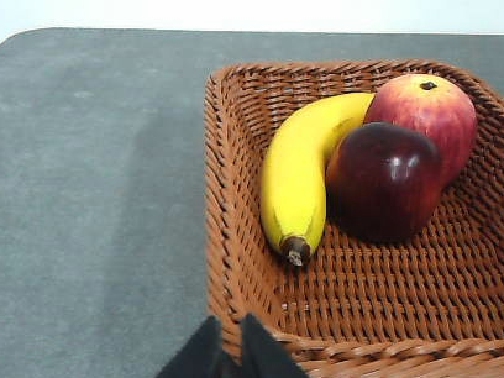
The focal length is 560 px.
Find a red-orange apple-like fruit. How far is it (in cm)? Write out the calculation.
Position in the image: (429, 104)
Endpoints: (385, 84), (470, 151)
Size in pixels = √((470 − 385)² + (151 − 84)²) = 108 px
Physical size ≈ 6.7 cm
Distance = focal length × physical size / size in pixels = 560 × 6.7 / 108 = 34.7 cm
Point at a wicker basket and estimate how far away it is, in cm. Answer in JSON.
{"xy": [489, 310], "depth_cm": 27.9}
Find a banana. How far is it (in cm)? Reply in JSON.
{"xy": [305, 140], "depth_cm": 34.9}
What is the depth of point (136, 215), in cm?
36.7
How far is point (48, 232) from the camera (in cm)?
35.0
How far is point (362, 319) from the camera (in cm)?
27.4
